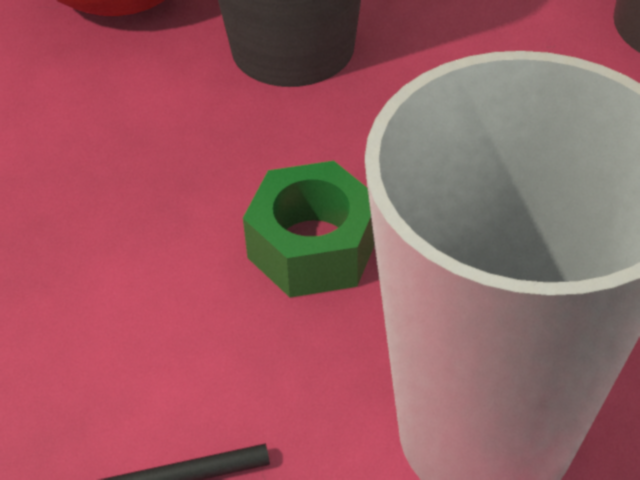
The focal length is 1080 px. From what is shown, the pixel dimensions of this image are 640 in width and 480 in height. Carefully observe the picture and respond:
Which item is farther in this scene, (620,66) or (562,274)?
(620,66)

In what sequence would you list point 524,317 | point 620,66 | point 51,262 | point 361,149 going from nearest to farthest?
point 524,317 < point 51,262 < point 361,149 < point 620,66

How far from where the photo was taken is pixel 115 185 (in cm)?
38.4

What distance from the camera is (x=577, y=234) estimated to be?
0.280 metres

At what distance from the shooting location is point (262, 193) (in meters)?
0.351

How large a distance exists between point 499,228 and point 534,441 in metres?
0.059

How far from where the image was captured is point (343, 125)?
0.401 metres

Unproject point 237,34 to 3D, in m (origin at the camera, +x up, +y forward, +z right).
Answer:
(0.076, 0.404, -0.031)

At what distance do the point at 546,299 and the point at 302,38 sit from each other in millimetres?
210

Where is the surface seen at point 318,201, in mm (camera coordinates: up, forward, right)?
(13, 363, -1)

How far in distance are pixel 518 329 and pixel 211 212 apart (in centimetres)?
17.5

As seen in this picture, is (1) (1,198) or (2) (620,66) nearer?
(1) (1,198)

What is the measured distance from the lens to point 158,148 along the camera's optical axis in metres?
0.395

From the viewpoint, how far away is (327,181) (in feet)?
1.162

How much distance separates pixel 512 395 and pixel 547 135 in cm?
6.6

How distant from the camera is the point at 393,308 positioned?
9.75 inches

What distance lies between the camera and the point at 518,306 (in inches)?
8.37
